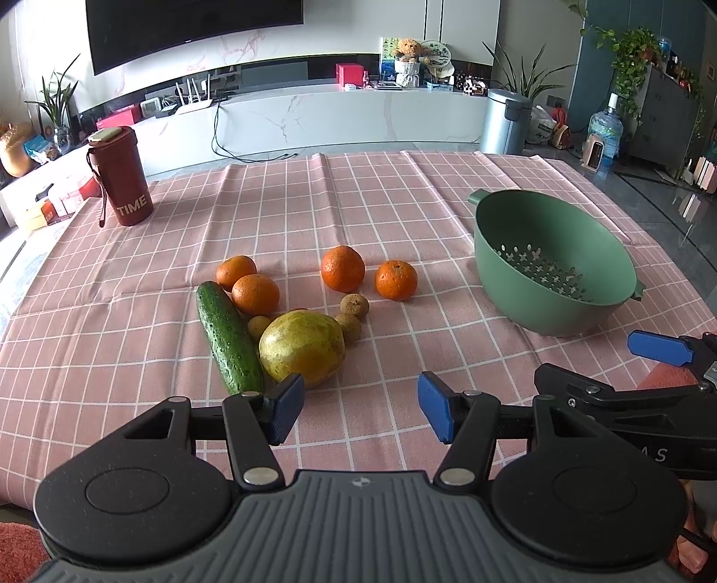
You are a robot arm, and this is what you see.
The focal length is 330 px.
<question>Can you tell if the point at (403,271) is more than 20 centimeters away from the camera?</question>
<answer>yes</answer>
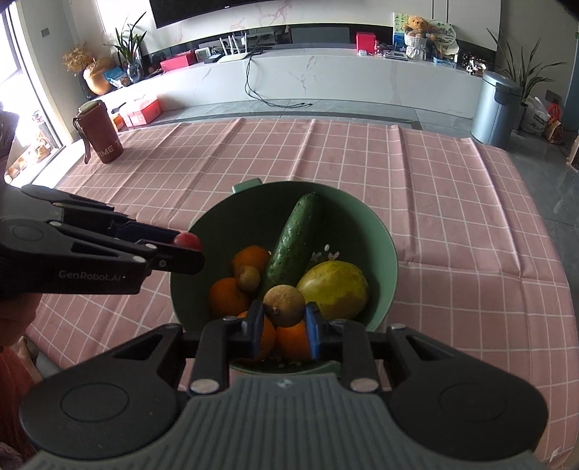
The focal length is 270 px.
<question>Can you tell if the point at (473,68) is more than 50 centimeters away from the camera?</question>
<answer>yes</answer>
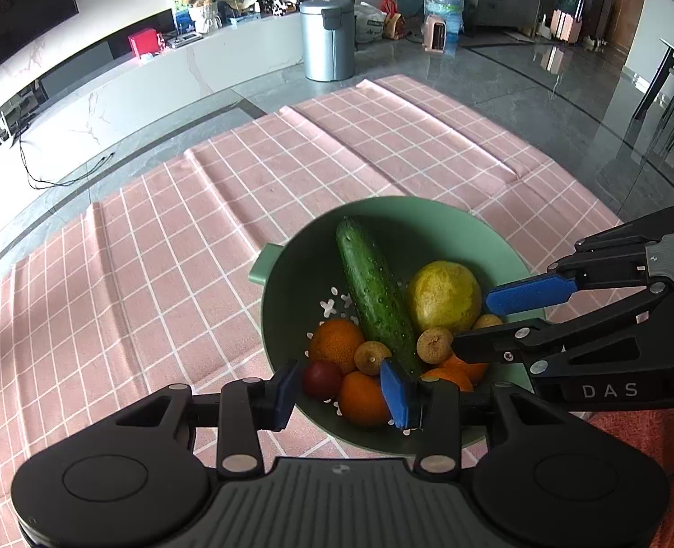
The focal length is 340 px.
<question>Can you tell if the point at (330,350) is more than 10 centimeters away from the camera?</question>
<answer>yes</answer>
